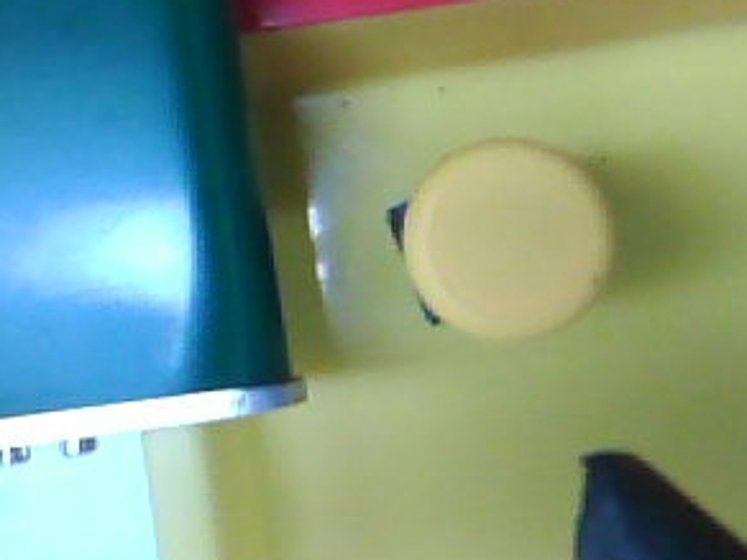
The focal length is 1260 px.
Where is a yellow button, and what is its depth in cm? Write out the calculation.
Position in the image: (505, 236)
Endpoints: (405, 239), (610, 239)
Span in the image = 610 - 405 = 205 px
Physical span ≈ 3.7 cm
Distance from the camera = focal length * physical span / span in the image = 1260 * 3.7 / 205 = 22.7 cm
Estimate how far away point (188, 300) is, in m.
0.24
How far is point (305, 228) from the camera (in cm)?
30.8
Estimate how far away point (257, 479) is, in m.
0.31
